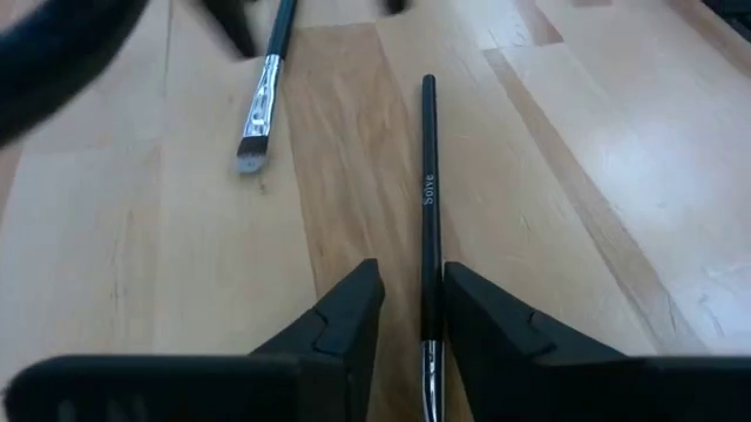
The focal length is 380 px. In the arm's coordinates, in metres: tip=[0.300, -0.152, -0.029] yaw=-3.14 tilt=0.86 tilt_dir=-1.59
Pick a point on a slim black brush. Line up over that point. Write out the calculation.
Slim black brush: at (428, 201)
Spot straight below the gripper: (413, 281)
Error right in the picture ≈ 0.005 m
Error up in the picture ≈ 0.021 m
Picture right, in the arm's axes = (cos(yaw), sin(yaw)) = (cos(-3.14), sin(-3.14)) = (-1.000, -0.002)
Picture up, in the arm's axes = (-sin(yaw), cos(yaw)) = (0.002, -1.000)
Move = error right × picture right + error up × picture up = 0.005 × (-1.000, -0.002) + 0.021 × (0.002, -1.000) = (-0.005, -0.021) m
Goal = tip + move = (0.300, -0.152) + (-0.005, -0.021) = (0.295, -0.173) m
Length of the move = √((-0.005)² + (-0.021)²) = 0.022 m
Lined up before moving (within 0.02 m)? 0.022 ≥ 0.02, so no
